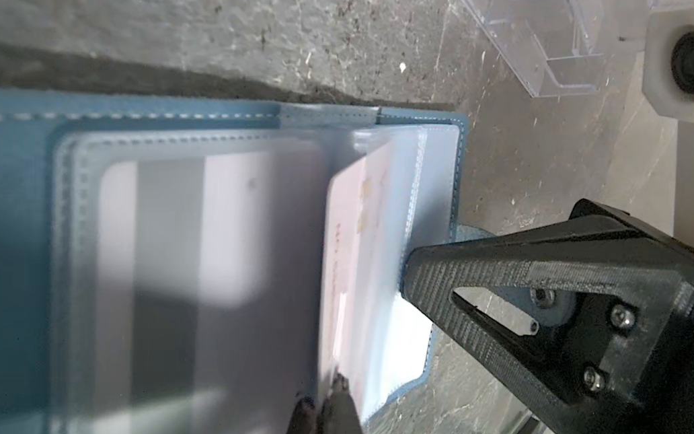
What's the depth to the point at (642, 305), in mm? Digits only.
139
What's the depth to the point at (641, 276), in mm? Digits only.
137
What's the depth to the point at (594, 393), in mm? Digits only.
151
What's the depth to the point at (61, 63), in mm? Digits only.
63
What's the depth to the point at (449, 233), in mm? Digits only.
174
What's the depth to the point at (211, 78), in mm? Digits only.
84
